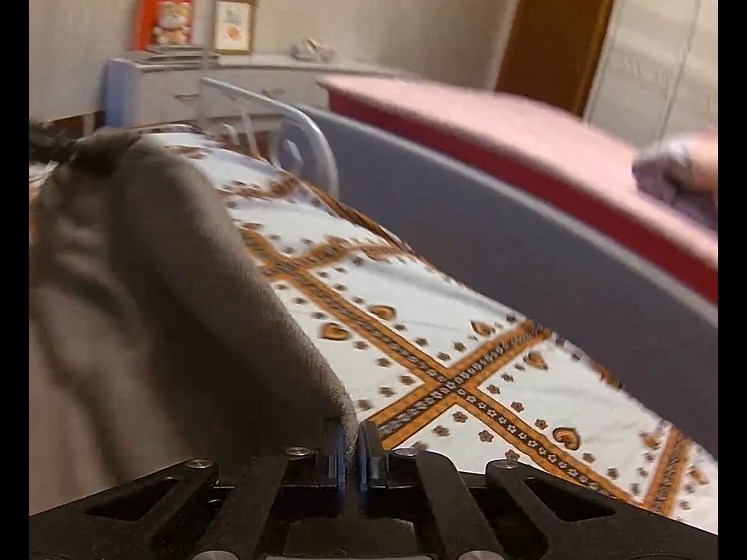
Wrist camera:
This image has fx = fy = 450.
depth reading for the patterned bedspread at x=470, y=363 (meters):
0.37
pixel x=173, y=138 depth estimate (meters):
0.72
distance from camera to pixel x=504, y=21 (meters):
3.75
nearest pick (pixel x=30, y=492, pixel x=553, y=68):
pixel x=30, y=492
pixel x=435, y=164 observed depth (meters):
1.04
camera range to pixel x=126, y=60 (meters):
1.58
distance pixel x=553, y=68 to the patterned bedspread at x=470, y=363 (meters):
3.98
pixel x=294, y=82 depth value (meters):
2.15
